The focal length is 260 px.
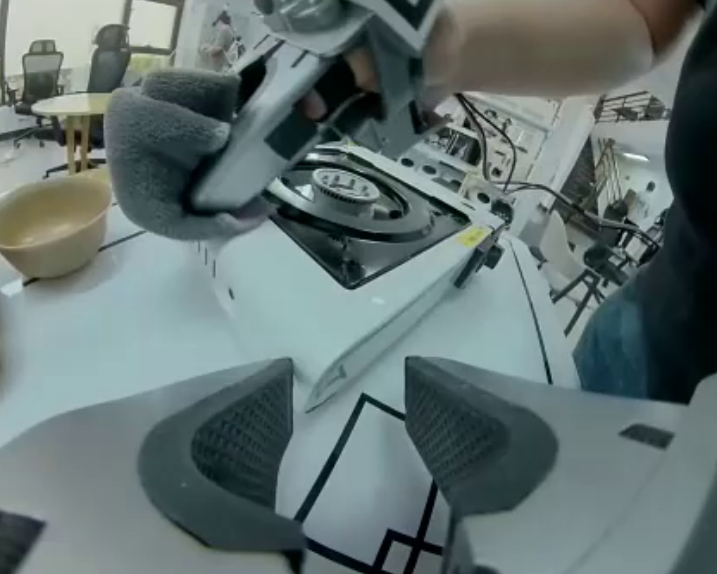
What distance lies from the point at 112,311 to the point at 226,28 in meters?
4.952

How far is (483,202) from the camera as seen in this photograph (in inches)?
122.38

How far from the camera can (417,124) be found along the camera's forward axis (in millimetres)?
151

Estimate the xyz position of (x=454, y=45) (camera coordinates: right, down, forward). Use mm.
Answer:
(58, -135, 105)

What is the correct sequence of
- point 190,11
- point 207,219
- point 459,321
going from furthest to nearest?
point 190,11 > point 459,321 > point 207,219

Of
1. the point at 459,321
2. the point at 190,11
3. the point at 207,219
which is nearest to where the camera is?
the point at 207,219

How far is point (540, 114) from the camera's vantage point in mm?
2466

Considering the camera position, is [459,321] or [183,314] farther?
[459,321]

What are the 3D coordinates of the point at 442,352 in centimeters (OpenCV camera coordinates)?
(8.7, 7.0, 27.0)

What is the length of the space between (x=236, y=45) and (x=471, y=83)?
4730mm

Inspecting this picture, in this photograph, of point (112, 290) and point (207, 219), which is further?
point (112, 290)

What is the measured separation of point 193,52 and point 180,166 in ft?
15.626

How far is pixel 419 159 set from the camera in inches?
128.94

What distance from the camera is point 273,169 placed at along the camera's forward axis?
119 millimetres

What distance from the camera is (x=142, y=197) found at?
10.1 cm

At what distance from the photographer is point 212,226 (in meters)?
0.127

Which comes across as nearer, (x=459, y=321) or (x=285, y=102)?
(x=285, y=102)

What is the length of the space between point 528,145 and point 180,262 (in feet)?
13.111

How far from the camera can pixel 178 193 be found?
4.35 inches

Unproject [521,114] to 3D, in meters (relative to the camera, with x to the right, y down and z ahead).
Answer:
(2.074, -2.041, 2.481)

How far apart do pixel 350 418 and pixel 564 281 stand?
1908mm

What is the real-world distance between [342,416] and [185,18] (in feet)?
17.349

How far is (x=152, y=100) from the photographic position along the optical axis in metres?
0.080
